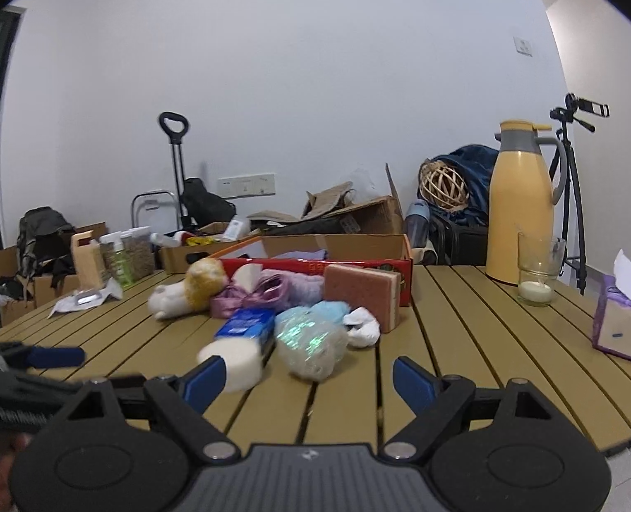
Question: the camera and the pink ribbon bow at <246, 298> less than 30 cm apart? True or false?
Answer: False

Question: Distance, the round white sponge at <237, 361> to the pink sponge block at <364, 289>?
Answer: Around 17.3 cm

Question: Note to self: check how much farther the yellow thermos at <521, 204> is from the camera than the shiny wrapped ball at <310, 345>.
Answer: Around 19.2 cm

Question: The blue tissue pack at <248, 324> is how far from the camera?
Answer: Around 33.8 cm

Question: Of the two, pixel <250, 94> and the round white sponge at <237, 361>, which is closest to the camera?
Answer: The round white sponge at <237, 361>

Question: Can you tell me whether pixel <519, 82> or the candle at <538, 274> is closer to the camera?
Answer: The candle at <538, 274>

Question: Ranking the yellow-and-white plush at <185, 291> and the pink sponge block at <364, 289> by distance from the camera, which comes out farther?
Answer: The yellow-and-white plush

Question: Give the 3D distance separating the yellow thermos at <521, 204> and the candle at <538, 274>.
Answer: Around 13.8 cm

